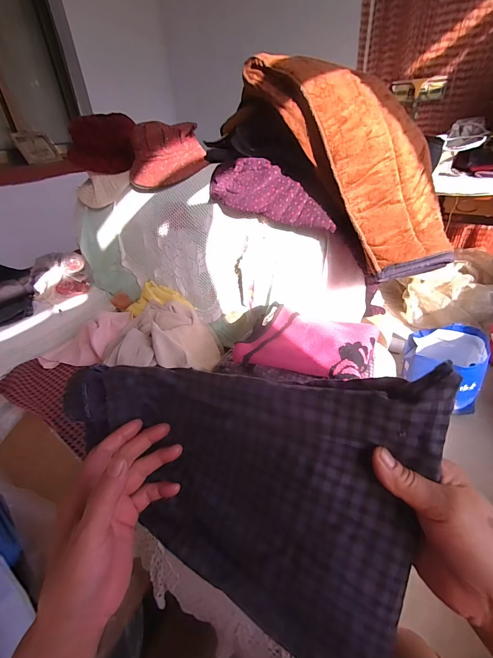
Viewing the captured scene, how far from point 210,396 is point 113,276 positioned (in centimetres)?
100.7

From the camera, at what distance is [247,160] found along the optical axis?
0.771 m

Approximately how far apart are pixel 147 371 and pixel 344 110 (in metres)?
0.631

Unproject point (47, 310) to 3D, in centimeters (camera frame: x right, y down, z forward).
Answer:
(-67.8, -6.4, 103.3)

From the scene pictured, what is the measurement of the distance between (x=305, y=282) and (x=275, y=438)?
0.573m

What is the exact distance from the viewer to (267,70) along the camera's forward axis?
678mm

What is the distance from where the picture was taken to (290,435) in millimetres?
251

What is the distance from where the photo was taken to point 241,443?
27.7 cm

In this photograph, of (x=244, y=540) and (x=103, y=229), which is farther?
(x=103, y=229)

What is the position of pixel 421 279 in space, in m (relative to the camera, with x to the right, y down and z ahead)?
(1.124, -0.317, 1.944)

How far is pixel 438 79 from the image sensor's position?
1.845 meters

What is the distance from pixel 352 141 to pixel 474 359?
113.7cm

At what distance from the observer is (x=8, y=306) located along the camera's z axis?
93.6cm

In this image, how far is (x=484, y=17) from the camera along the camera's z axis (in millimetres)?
1684

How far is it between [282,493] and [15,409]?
0.798m

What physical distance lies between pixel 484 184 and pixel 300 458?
6.151ft

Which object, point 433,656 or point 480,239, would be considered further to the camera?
point 480,239

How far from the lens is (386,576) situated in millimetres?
225

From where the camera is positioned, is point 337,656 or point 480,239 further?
point 480,239

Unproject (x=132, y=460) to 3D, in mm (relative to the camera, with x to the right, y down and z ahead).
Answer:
(-112, 129, 297)

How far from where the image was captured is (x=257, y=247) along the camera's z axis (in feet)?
2.545

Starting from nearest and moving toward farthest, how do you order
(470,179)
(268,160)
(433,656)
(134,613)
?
(433,656)
(134,613)
(268,160)
(470,179)

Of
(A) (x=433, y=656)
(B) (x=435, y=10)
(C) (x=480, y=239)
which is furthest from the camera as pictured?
(C) (x=480, y=239)
